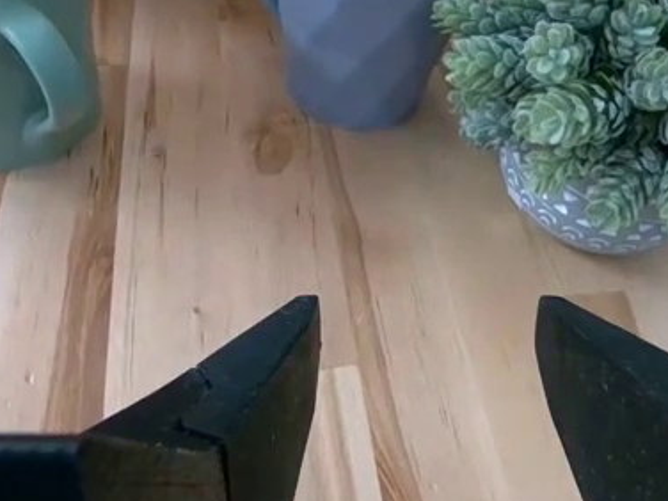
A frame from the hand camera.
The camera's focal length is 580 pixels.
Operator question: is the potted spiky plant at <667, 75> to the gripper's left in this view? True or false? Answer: False
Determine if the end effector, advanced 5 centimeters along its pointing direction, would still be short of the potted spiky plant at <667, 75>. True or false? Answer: True
